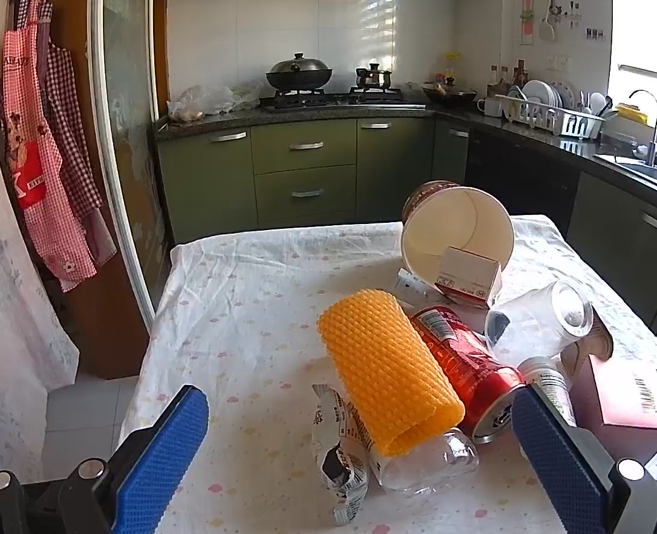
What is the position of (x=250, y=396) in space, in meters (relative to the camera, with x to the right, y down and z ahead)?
(-0.068, 0.110, 0.302)

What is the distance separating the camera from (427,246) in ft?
1.328

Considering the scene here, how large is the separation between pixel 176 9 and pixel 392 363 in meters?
2.077

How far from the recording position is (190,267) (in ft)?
1.544

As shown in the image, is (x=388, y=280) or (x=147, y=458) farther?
(x=388, y=280)

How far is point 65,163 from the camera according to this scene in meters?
0.799

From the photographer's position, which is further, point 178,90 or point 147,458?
point 178,90

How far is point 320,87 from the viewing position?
1683 millimetres

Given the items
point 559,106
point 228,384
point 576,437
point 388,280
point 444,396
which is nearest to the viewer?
point 576,437

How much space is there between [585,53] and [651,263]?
3.674 feet

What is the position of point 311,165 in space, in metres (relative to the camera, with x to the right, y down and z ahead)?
(-0.078, -0.443, 1.589)

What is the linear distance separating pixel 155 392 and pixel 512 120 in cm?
167.5

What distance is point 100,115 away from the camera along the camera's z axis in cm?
76.5

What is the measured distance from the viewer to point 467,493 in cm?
21.1

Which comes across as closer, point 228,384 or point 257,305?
point 228,384

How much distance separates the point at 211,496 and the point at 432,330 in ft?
0.676

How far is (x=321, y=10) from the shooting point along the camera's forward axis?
167.7 cm

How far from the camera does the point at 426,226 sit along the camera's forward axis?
0.398m

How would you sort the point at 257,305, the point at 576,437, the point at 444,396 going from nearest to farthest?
1. the point at 576,437
2. the point at 444,396
3. the point at 257,305

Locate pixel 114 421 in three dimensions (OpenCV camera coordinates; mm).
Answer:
(-734, 502, 1027)

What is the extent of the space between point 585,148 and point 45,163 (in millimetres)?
1634

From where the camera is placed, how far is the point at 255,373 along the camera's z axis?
0.325 m

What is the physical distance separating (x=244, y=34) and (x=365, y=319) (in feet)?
6.329
